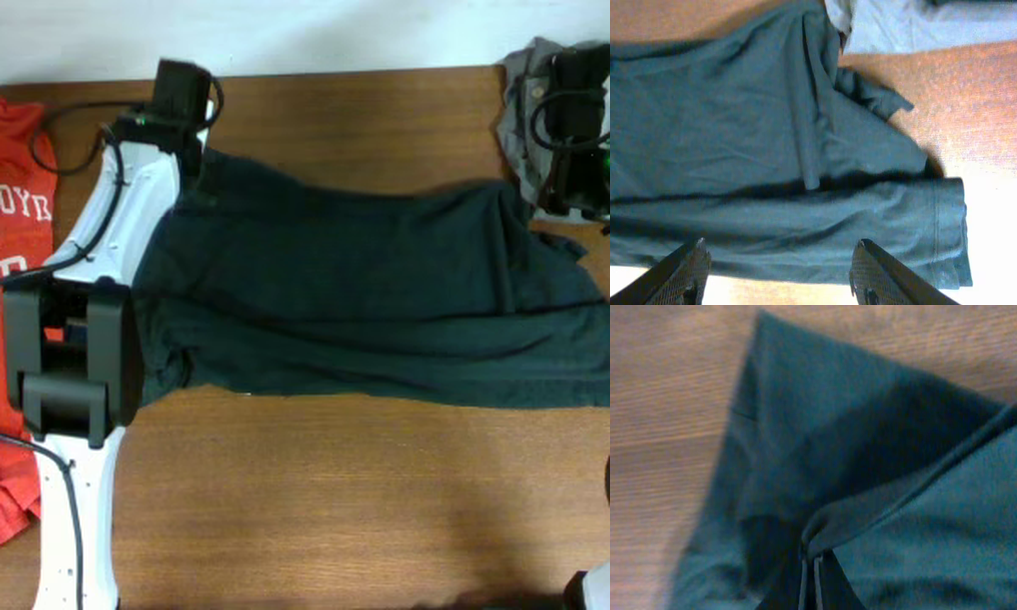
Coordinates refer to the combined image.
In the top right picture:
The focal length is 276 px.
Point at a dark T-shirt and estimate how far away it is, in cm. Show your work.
Position in the image: (723, 145)
Opposite edges: (741, 27), (741, 276)
Apparent size = 276 - 27 = 249 px
True size ≈ 30.0 cm
Depth = focal length × true size / apparent size = 276 × 30.0 / 249 = 33.3 cm
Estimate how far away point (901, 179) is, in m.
0.286
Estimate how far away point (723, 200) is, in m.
0.336
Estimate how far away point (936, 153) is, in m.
0.285
